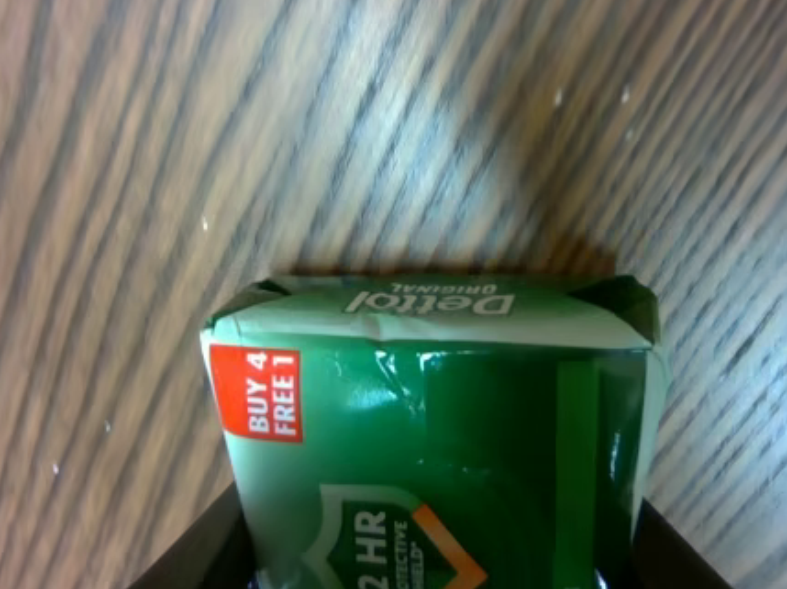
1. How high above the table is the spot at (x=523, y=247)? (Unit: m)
The spot at (x=523, y=247) is 0.000 m above the table.
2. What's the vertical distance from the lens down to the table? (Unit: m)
The lens's height over the table is 0.086 m.
